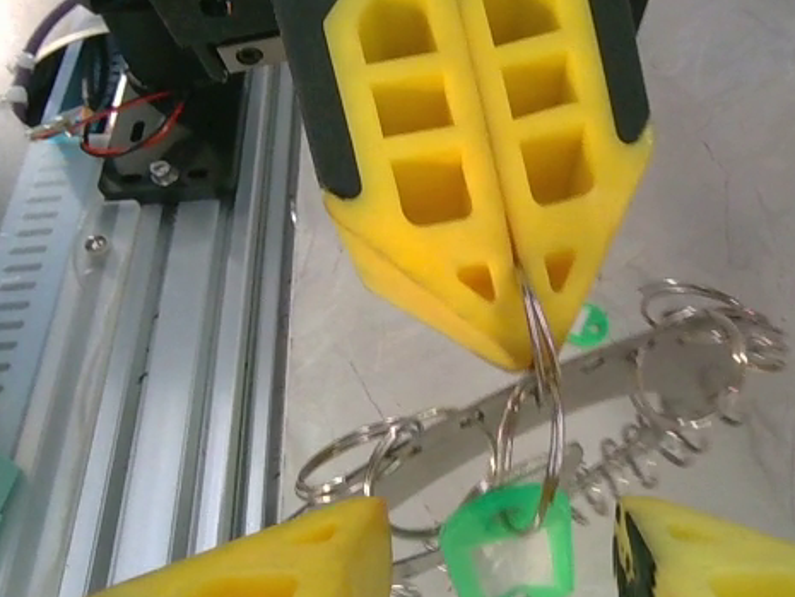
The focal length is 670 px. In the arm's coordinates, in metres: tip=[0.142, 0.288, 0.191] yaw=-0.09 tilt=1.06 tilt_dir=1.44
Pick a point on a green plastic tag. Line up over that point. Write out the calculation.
Green plastic tag: pixel (503, 553)
Spot straight below the gripper: (496, 558)
Gap right in the image ≈ 0.001 m
Gap up in the image ≈ 0.000 m
Image right, in the arm's axes = (cos(yaw), sin(yaw)) = (cos(-0.09), sin(-0.09)) = (0.996, -0.090)
Image up, in the arm's axes = (-sin(yaw), cos(yaw)) = (0.090, 0.996)
Move = gap right × image right + gap up × image up = 0.001 × (0.996, -0.090) + 0.000 × (0.090, 0.996) = (0.001, 0.000) m
New position = tip + move = (0.142, 0.288) + (0.001, 0.000) = (0.143, 0.288) m
Length of the move = √(0.001² + 0.000²) = 0.001 m
Lined up to begin with (within 0.02 m)? 0.001 < 0.02, so yes
